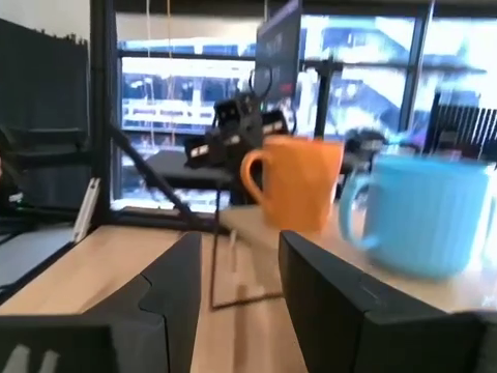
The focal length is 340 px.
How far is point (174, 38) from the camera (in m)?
3.68
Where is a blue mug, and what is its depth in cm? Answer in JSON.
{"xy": [428, 193], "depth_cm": 24.9}
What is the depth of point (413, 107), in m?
3.77
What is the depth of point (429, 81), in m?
3.70
